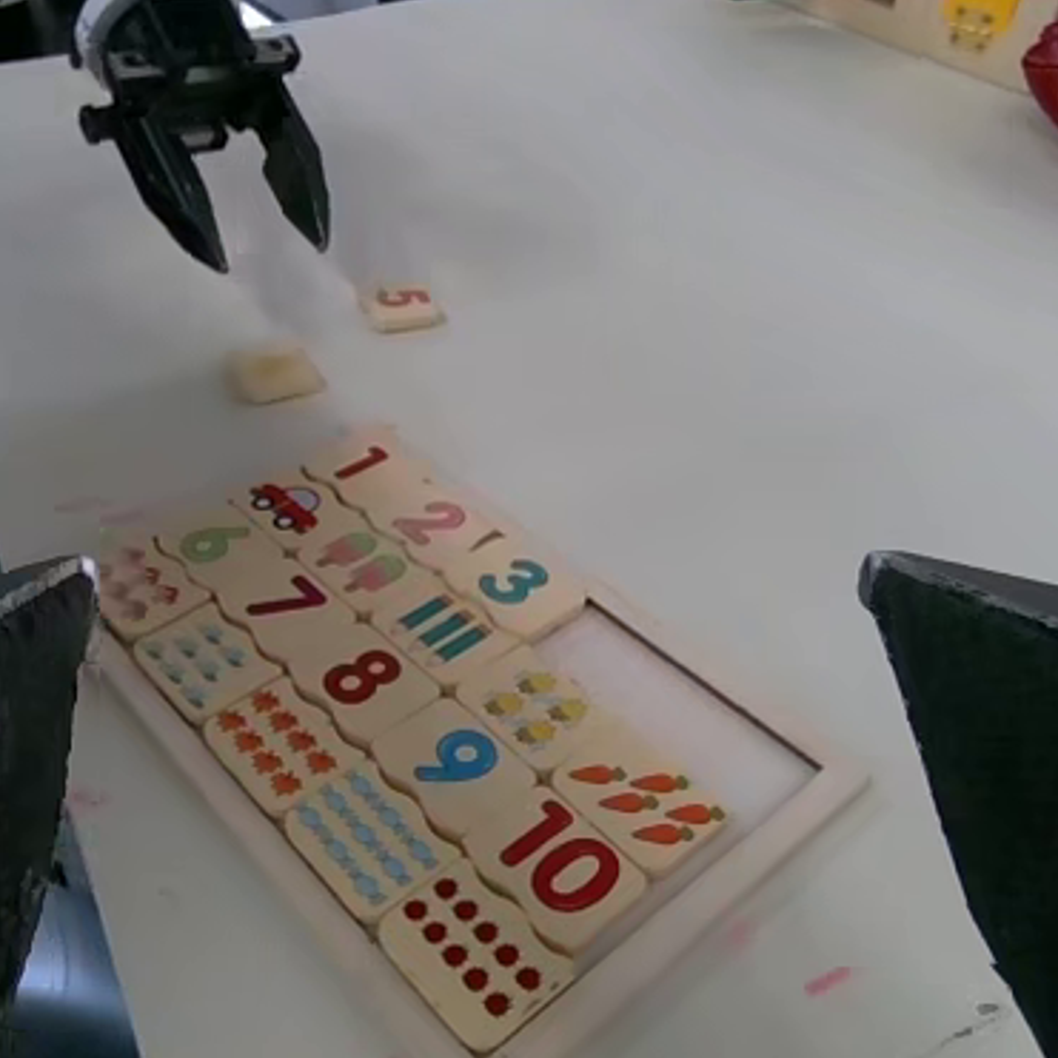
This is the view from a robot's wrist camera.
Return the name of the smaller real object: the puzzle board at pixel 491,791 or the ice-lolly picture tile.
the ice-lolly picture tile
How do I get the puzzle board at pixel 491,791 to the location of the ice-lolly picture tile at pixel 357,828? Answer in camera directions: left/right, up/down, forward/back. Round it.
3 cm to the left, then 1 cm down, then 1 cm back
